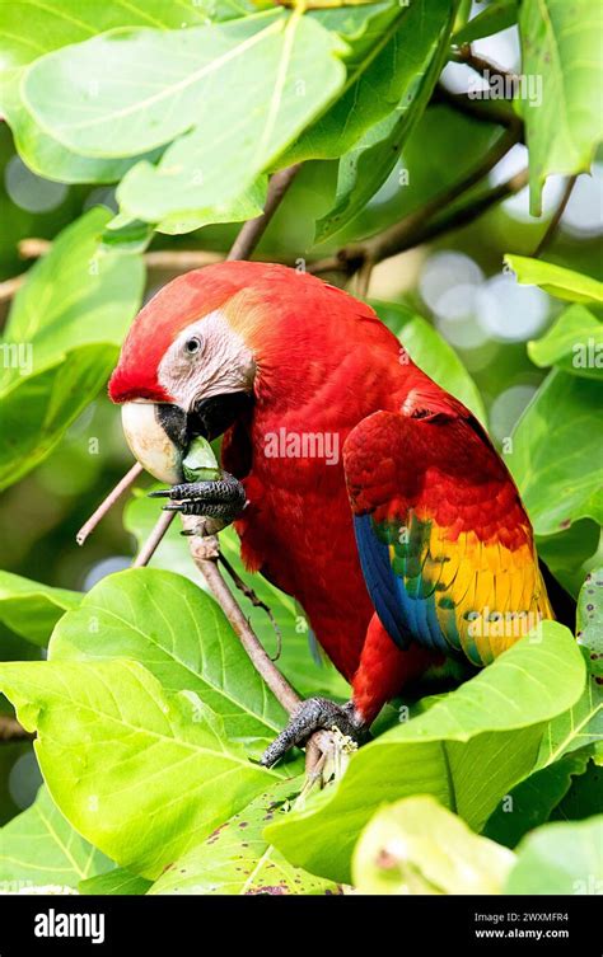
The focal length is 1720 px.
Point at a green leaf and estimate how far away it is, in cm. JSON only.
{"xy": [444, 751], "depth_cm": 99.9}
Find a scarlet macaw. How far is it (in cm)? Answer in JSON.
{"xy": [354, 510], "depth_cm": 129.9}
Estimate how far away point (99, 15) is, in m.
1.19
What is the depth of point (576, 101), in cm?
100.8
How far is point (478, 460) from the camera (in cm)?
133.2
